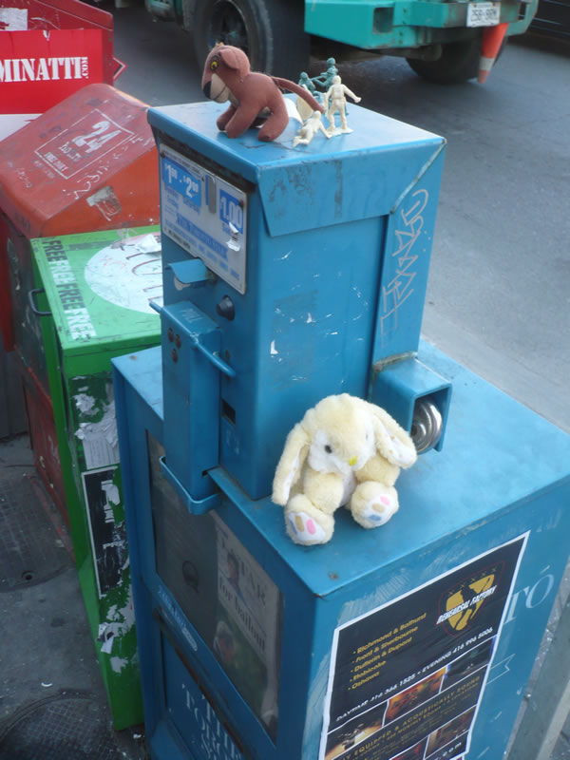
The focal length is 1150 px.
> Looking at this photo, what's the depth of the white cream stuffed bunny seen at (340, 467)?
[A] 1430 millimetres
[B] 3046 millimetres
[A]
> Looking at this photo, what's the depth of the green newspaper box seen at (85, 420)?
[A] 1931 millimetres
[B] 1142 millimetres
[A]
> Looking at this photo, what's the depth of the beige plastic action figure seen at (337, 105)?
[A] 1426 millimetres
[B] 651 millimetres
[A]
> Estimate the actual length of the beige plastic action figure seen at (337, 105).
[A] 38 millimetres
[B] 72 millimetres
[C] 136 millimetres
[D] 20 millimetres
[B]
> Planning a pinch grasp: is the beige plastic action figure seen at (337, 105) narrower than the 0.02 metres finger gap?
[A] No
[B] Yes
[A]
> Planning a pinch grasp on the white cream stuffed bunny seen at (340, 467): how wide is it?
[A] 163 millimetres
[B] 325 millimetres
[A]
